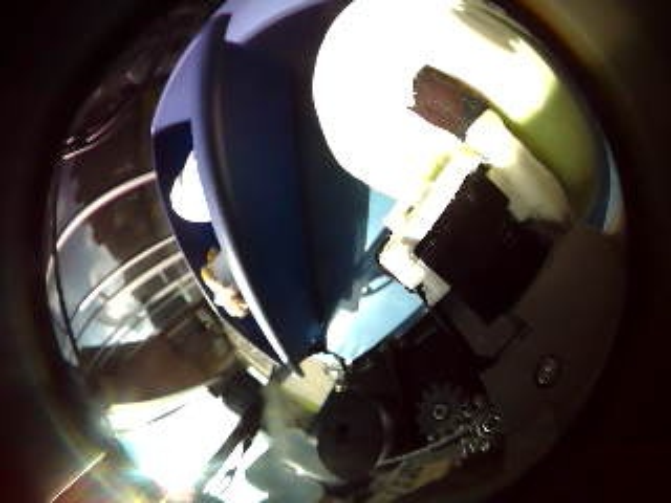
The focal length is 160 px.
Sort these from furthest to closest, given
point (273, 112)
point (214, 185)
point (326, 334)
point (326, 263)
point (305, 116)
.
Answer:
point (326, 334)
point (326, 263)
point (305, 116)
point (273, 112)
point (214, 185)

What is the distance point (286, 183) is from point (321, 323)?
247 mm

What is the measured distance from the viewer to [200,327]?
13.705ft

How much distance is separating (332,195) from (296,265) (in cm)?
8.2

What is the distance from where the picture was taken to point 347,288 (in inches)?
7.74

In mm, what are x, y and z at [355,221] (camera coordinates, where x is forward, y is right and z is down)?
(147, 20, -25)

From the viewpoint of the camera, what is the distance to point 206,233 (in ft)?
0.788

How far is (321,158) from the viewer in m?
0.131

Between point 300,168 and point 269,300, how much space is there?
0.413 ft

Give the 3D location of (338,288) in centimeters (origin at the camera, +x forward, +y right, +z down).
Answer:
(20.4, 0.5, 5.3)

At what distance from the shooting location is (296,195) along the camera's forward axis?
0.485 ft

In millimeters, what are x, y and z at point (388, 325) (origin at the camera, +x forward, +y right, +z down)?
(194, 73, 105)

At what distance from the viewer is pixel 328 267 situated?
19.5 cm

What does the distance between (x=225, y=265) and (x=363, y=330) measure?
23.9cm

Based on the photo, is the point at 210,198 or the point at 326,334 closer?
the point at 210,198

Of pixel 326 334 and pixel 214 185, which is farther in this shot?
pixel 326 334

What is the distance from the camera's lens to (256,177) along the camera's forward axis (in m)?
0.093

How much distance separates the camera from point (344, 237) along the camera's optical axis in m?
0.161

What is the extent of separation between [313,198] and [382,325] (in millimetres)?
186

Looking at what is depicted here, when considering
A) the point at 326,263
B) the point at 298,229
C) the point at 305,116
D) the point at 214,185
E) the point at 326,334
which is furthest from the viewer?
the point at 326,334

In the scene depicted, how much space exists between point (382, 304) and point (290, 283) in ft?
0.364

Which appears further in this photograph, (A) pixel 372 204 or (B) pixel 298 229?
(B) pixel 298 229

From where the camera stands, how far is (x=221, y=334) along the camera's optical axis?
190.10 inches
